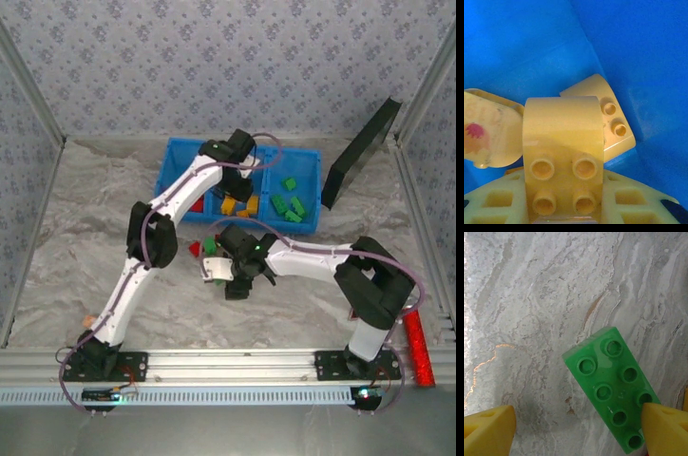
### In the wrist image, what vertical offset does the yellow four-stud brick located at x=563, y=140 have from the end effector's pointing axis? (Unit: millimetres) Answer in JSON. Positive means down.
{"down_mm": -34}

